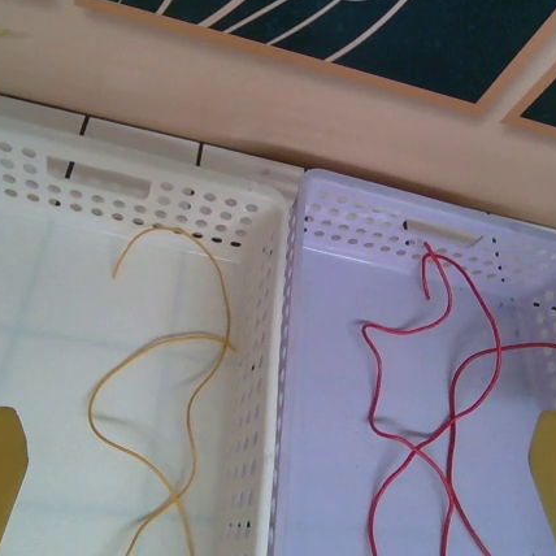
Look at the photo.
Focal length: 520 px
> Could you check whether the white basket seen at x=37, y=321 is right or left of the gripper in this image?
left
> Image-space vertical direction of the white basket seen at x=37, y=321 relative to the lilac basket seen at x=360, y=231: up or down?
down
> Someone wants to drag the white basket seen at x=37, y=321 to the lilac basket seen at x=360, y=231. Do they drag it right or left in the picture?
right
